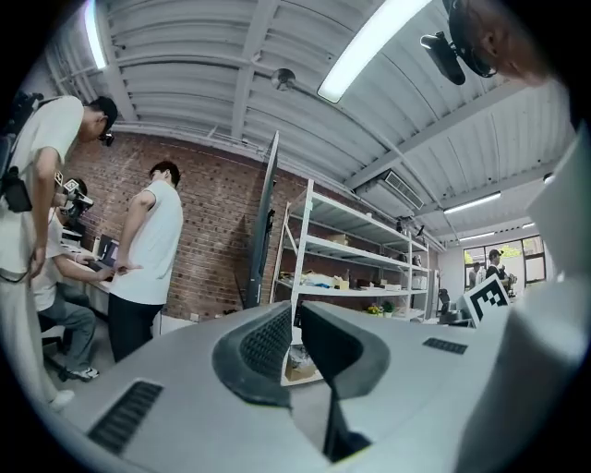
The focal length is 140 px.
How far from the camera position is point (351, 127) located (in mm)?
1452

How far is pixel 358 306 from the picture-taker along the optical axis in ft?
6.521

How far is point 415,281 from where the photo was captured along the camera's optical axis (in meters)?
2.079

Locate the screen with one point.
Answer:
(263, 223)

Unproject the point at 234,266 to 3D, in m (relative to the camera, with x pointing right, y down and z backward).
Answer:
(-0.703, 0.363, -1.483)

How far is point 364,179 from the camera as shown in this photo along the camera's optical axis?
206.7 cm

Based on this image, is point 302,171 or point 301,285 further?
point 302,171

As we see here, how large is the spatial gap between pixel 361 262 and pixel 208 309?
225.1 centimetres

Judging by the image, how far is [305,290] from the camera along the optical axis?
41.83 inches

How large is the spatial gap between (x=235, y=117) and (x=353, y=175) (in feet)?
6.742

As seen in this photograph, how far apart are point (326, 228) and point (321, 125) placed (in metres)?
1.429

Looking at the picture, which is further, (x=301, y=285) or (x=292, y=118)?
(x=292, y=118)

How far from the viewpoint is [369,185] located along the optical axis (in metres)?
2.101

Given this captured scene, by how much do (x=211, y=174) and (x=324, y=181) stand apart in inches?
65.47

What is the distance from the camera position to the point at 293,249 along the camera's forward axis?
1769mm

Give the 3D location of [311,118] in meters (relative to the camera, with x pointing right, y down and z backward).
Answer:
(0.194, -1.448, -1.439)

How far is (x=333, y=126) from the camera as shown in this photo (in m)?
1.485
